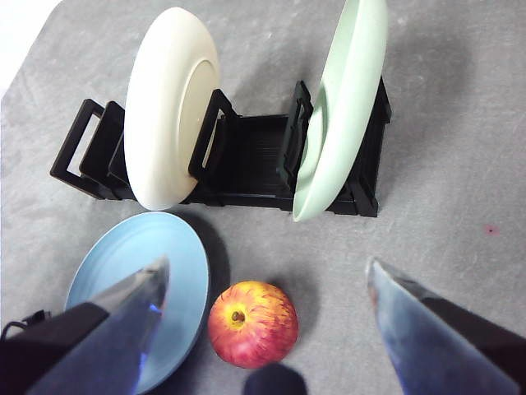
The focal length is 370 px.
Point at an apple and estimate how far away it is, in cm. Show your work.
Pixel: (252, 323)
Edges: (210, 338), (294, 310)
Size in pixels = √((294 − 210)² + (338 − 310)²) = 89 px
True size ≈ 7.3 cm
Depth = focal length × true size / size in pixels = 370 × 7.3 / 89 = 30.3 cm
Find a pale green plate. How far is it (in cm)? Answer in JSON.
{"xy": [344, 99], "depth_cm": 21.4}
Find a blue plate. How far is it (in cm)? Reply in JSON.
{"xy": [182, 276], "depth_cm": 41.1}
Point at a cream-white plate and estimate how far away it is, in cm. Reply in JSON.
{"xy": [169, 107], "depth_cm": 30.4}
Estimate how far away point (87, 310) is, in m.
0.090
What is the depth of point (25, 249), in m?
0.555
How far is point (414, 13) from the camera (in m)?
0.431
